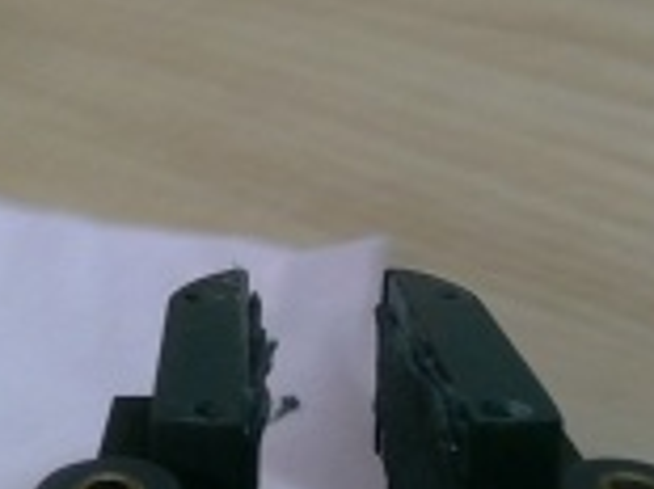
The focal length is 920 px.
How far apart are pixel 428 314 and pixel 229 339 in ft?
0.07

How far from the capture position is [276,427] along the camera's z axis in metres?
0.14

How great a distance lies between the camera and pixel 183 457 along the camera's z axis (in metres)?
0.07

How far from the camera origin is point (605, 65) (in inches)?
7.83

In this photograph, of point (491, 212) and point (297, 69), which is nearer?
point (491, 212)

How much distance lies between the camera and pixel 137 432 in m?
0.08

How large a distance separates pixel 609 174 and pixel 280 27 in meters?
0.08

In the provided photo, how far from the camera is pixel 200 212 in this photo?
18.2 cm

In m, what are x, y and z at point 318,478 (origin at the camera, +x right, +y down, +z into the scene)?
(-0.001, 0.033, 0.130)

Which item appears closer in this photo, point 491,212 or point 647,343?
point 647,343

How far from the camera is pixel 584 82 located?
0.644ft

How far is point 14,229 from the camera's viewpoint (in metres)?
0.18

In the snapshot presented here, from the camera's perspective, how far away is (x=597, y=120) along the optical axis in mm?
189

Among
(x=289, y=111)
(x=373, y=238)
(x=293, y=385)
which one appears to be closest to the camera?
(x=293, y=385)

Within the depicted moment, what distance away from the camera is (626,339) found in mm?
156

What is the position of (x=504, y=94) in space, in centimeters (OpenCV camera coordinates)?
(3.6, -3.1, 19.6)

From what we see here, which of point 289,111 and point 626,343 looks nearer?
point 626,343

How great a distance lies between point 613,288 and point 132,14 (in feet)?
0.44

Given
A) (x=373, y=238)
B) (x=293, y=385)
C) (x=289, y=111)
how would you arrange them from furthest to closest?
(x=289, y=111) → (x=373, y=238) → (x=293, y=385)

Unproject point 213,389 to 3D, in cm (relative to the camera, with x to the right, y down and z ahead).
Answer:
(-1.0, 1.2, 7.7)

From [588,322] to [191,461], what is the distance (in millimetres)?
102

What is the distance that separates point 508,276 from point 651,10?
81 mm
